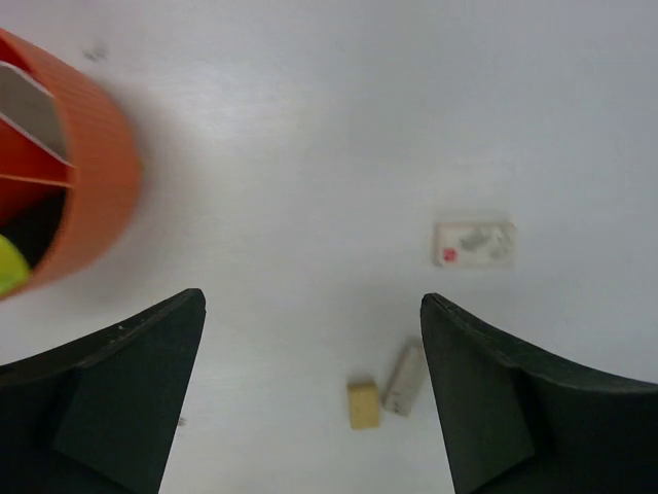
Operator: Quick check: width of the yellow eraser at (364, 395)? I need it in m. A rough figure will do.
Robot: It measures about 0.02 m.
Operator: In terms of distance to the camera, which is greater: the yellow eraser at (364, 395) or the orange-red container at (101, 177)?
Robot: I'd go with the yellow eraser.
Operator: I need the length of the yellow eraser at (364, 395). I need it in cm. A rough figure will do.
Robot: Maybe 3 cm.
